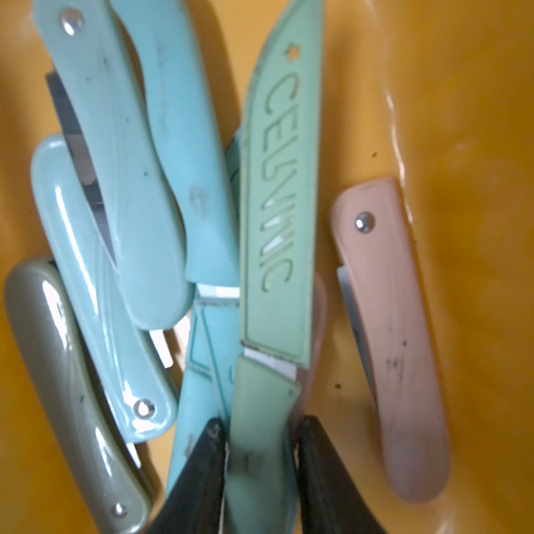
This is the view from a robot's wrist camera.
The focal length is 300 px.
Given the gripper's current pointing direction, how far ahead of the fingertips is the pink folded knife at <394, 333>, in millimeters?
around 11 mm
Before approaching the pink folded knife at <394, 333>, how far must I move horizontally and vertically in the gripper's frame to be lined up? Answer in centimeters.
right 4.2 cm / up 3.0 cm
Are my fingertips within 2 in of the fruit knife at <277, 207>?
no
